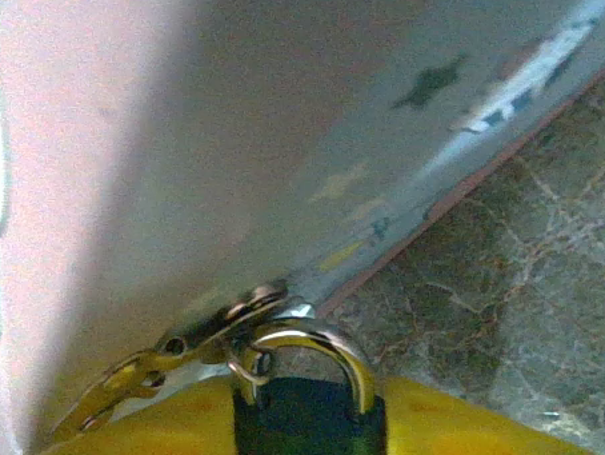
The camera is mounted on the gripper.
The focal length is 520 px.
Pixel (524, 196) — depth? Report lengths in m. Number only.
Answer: 0.086
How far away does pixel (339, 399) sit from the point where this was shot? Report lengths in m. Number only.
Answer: 0.085
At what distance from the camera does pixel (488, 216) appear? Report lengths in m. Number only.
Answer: 0.092
